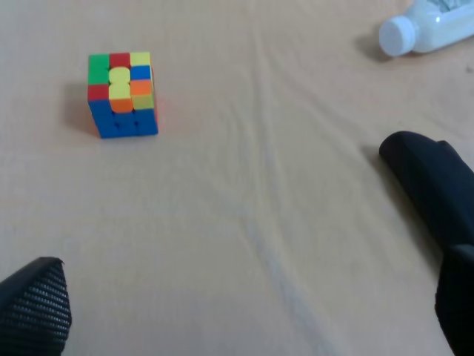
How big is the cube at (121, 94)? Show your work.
Physical size ≈ 7.8 cm
Endpoints: (118, 53), (124, 136)
Size in pixels = √((124 - 118)² + (136 - 53)²) = 83 px
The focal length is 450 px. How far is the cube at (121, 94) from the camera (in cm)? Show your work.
Distance from the camera = focal length × physical size / size in pixels = 450 × 7.8 / 83 = 42.3 cm
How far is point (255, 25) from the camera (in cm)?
54.4
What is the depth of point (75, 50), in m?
0.505
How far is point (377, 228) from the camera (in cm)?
40.8
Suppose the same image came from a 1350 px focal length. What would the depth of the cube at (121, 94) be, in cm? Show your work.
Distance from the camera = focal length × physical size / size in pixels = 1350 × 7.8 / 83 = 126.9 cm
